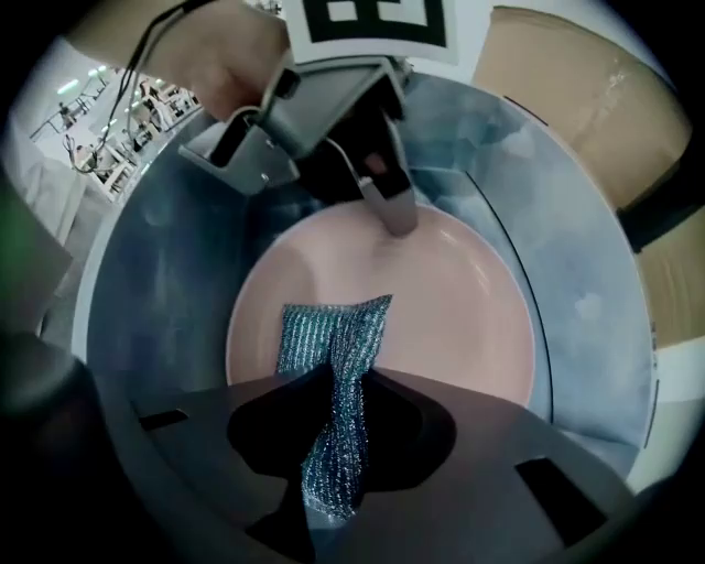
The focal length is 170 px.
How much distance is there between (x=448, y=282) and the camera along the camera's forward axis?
0.461 ft

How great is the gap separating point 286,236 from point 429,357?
155 mm

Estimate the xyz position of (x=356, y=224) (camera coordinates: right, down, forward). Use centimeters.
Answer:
(0.4, -5.0, 14.3)

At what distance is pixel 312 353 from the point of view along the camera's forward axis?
0.105 metres

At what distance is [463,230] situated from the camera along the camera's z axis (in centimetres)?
13.2

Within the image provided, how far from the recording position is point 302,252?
5.40 inches

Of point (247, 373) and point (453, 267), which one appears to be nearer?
point (247, 373)

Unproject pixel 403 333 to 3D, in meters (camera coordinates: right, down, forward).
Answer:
(0.043, 0.043, 0.131)

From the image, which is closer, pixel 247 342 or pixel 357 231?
pixel 247 342

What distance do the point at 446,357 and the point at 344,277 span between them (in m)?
0.112

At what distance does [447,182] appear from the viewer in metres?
0.199

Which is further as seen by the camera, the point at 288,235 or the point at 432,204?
the point at 432,204

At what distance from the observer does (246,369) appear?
0.348 feet

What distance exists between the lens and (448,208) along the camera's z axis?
0.182 metres

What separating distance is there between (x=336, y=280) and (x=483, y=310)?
0.136 metres

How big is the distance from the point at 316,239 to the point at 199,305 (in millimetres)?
109

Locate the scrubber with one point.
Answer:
(334, 358)

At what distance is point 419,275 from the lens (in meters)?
0.143
